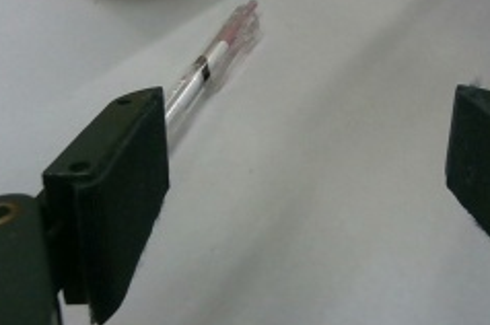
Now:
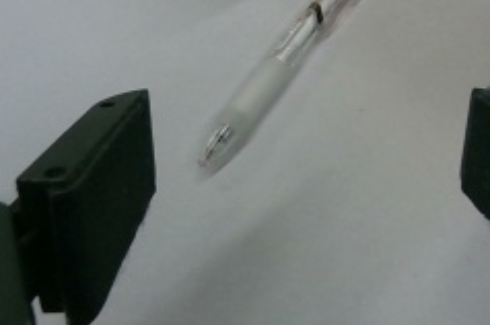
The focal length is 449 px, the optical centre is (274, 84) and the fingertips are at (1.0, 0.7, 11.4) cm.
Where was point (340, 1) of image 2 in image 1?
[232, 50]
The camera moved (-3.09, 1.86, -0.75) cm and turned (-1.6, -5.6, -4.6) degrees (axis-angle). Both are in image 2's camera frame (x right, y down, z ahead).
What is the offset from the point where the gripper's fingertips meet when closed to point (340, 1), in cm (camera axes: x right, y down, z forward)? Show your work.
In image 1: (232, 50)
Lens distortion: small
Corrected for the turn = (232, 50) rotated by (1.6, 5.6, 4.6) degrees = (279, 36)
Parallax in x = 279 − 340 = -61 px
Pixels from centre = 279 − 274 = 5 px
Depth = (focal length × move right − pixels from centre × move ahead) / parallax = (449 × (-3.09) − 5 × (-0.75)) / (-61) = (-1387.41 − (-3.75)) / (-61) = -1383.66 / (-61) = 22.7 cm
Right of the camera = (x − centre x) × depth / focal length = (340 − 274) × 22.7 / 449 = 3.3 cm
Down from the camera = (y − centre y) × depth / focal length = (1 − 84) × 22.7 / 449 = -4.2 cm
From the fingertips = (right, down, depth) − fingertips = (3.3, -4.2, 22.7) − (1.0, 0.7, 11.4) = (2.3, -4.9, 11.3) cm
Is that point where the fingertips would close? no
